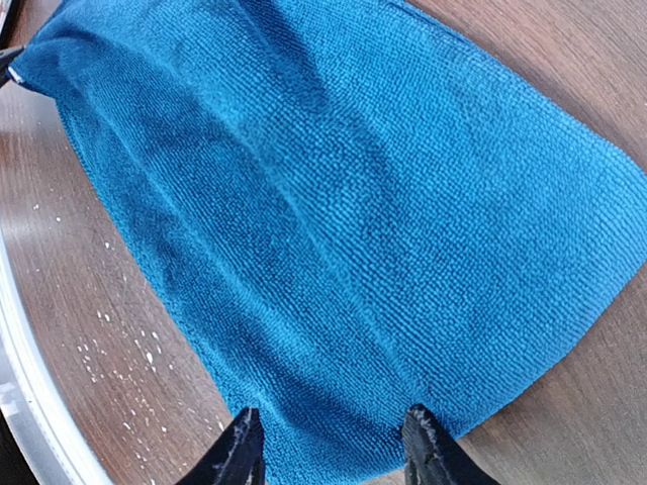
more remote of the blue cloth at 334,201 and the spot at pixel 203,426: spot at pixel 203,426
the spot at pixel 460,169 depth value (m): 0.083
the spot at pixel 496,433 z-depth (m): 0.085
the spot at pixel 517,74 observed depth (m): 0.075
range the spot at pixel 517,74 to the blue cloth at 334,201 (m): 0.064
